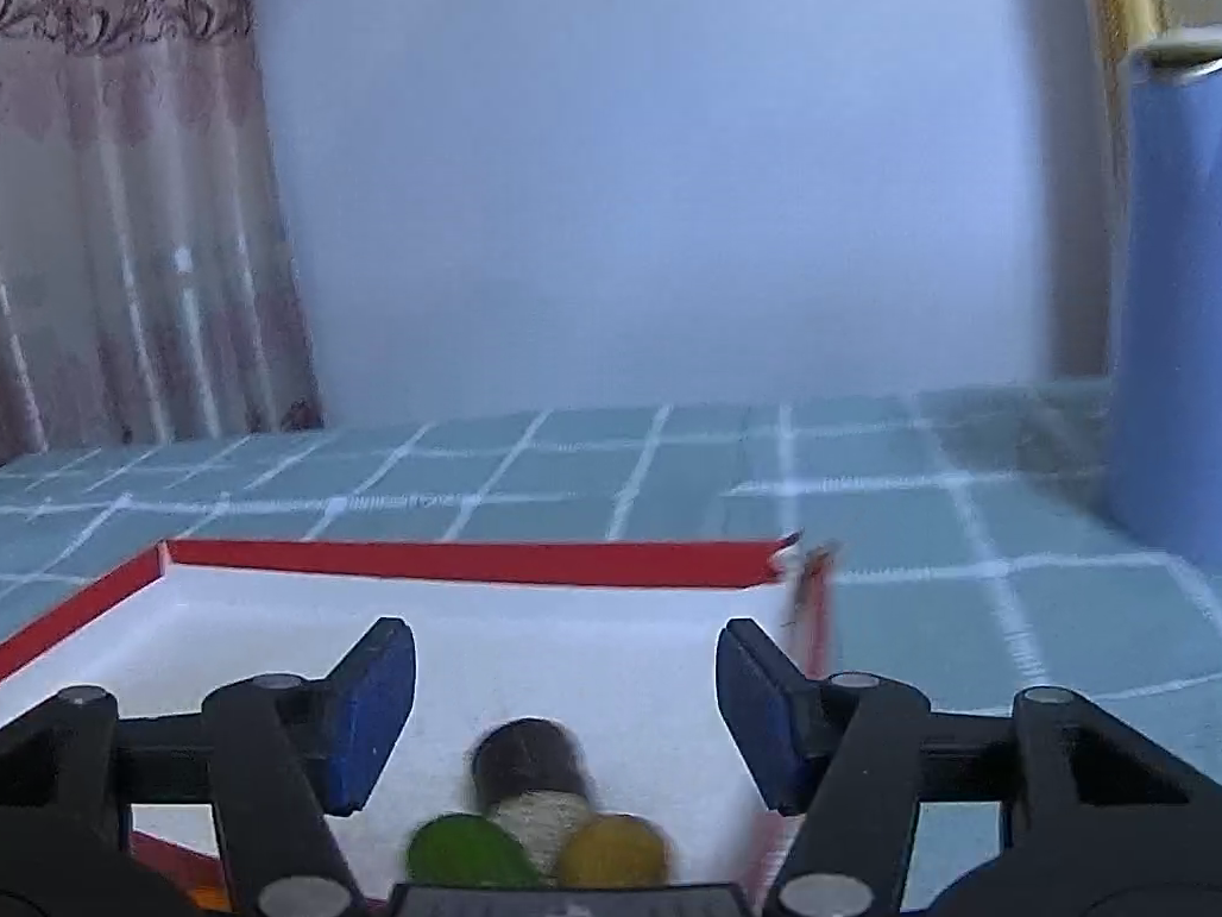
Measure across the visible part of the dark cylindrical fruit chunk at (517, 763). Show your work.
Real size ≈ 3.0 cm
Opposite edges: (471, 769), (579, 756)
Apparent size = √((579 − 471)² + (769 − 756)²) = 109 px
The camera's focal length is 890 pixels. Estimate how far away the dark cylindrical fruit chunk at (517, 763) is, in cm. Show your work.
Distance from the camera = focal length × real size / apparent size = 890 × 3.0 / 109 = 24.5 cm
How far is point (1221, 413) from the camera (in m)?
0.299
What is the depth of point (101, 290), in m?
1.154
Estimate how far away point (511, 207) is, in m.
1.194
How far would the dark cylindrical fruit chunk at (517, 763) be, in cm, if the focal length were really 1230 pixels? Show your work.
Distance from the camera = focal length × real size / apparent size = 1230 × 3.0 / 109 = 33.9 cm
